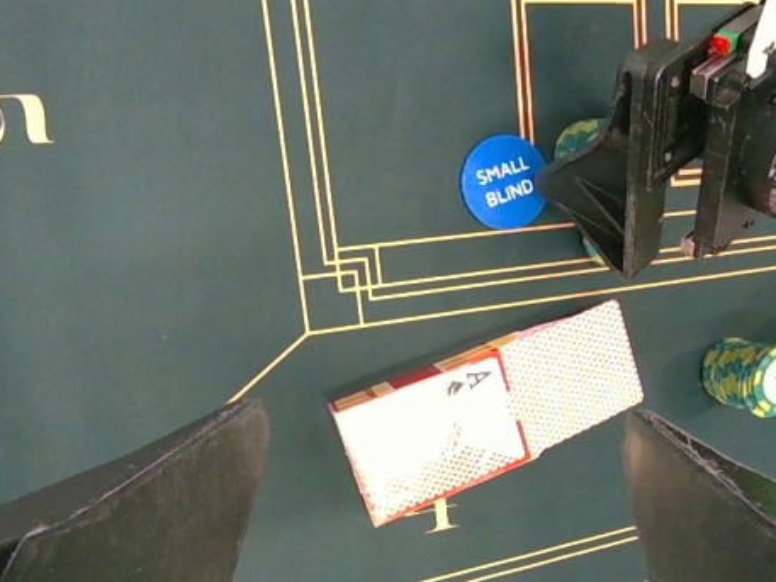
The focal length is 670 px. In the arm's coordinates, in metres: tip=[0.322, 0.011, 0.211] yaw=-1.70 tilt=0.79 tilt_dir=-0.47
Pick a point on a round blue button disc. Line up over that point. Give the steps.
Round blue button disc: pixel (498, 189)
Where the gripper would land: (333, 322)
Gap right in the picture ≈ 0.086 m
Gap up in the picture ≈ 0.069 m
Picture right, in the arm's axes = (cos(yaw), sin(yaw)) = (cos(-1.70), sin(-1.70)) = (-0.129, -0.992)
Picture up, in the arm's axes = (-sin(yaw), cos(yaw)) = (0.992, -0.129)
Move = gap right × picture right + gap up × picture up = 0.086 × (-0.129, -0.992) + 0.069 × (0.992, -0.129) = (0.057, -0.094) m
Target = tip + move = (0.322, 0.011) + (0.057, -0.094) = (0.379, -0.083) m
Distance to move = √(0.057² + (-0.094)²) = 0.110 m
Lined up already (within 0.02 m)? 0.110 ≥ 0.02, so no
